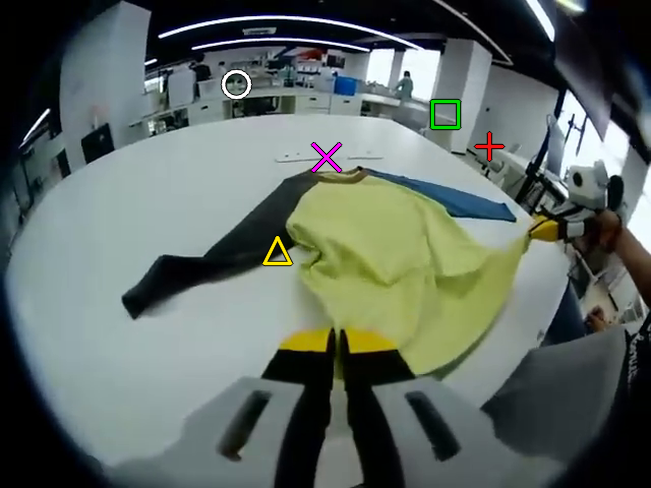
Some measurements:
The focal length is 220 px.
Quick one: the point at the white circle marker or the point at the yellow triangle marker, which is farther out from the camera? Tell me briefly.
The point at the white circle marker is further away.
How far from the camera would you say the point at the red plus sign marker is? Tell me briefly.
Its depth is about 369.4 centimeters.
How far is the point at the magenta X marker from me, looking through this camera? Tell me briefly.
Somewhere near 53.0 centimeters.
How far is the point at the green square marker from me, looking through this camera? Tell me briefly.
Maybe 345.6 centimeters.
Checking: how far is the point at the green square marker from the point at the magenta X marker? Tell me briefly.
It's about 441.0 centimeters.
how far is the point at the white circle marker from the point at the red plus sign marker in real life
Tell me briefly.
It comes to 591.2 centimeters.
